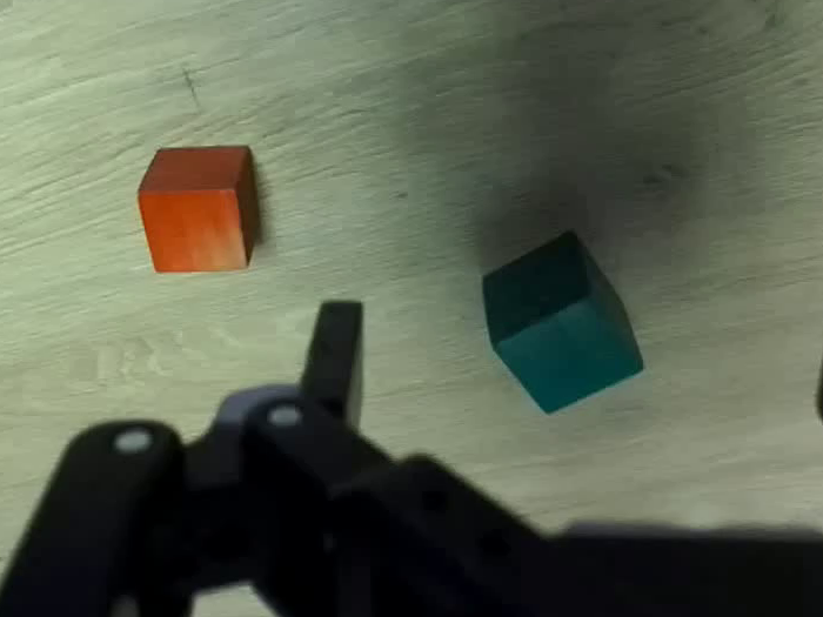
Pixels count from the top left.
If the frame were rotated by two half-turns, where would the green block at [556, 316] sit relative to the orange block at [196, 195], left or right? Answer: Right
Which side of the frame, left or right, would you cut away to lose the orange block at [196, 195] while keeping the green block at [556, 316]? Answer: Left
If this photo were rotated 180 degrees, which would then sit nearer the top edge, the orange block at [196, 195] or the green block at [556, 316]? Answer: The green block
